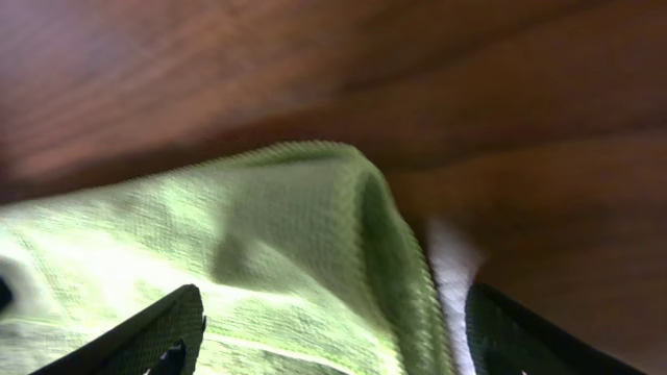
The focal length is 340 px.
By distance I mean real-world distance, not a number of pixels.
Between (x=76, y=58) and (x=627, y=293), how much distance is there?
0.21 metres

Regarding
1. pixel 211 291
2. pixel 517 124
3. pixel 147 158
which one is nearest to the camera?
pixel 517 124

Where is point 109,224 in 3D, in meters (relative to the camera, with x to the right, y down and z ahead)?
(-0.080, 0.014, 0.122)

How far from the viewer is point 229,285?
0.11 meters

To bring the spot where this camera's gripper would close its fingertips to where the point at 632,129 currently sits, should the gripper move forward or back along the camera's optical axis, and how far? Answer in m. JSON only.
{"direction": "back", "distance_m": 0.020}

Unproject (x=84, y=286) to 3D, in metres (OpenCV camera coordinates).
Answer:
(-0.110, 0.045, 0.150)

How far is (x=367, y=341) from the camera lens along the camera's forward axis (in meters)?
0.09

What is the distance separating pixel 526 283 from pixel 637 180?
3.5cm

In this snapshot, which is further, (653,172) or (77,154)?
(77,154)

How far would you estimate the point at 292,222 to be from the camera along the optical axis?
8.6cm

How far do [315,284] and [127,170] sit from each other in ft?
0.34

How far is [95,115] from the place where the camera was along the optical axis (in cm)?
14.7

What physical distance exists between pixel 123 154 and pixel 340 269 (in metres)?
0.12

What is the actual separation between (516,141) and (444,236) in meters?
0.03

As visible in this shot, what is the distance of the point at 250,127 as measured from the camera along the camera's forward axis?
0.379 feet

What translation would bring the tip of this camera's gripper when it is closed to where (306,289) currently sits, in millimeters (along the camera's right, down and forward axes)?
(-6, -6, 0)

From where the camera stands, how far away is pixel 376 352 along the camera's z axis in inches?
3.68

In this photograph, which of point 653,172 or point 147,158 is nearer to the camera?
point 653,172

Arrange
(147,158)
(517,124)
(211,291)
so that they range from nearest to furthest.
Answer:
1. (517,124)
2. (211,291)
3. (147,158)

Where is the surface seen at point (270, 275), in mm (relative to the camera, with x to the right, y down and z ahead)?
(-17, 26, 98)

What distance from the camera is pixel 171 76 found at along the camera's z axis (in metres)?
0.12

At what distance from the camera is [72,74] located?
147 mm

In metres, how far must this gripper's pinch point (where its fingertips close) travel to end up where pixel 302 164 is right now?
0.04

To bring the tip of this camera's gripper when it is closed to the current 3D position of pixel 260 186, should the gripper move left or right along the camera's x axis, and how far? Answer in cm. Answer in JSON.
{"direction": "left", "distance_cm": 1.9}

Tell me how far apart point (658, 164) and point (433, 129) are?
49 millimetres

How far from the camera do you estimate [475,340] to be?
8.7 centimetres

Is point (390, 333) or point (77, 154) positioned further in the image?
point (77, 154)
